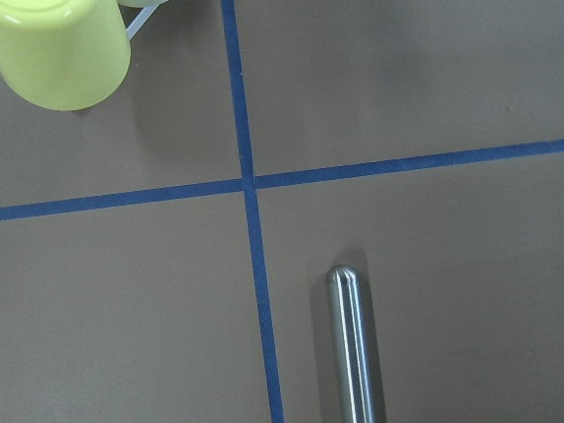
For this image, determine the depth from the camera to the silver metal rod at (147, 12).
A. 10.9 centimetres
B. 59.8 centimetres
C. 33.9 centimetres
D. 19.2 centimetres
C
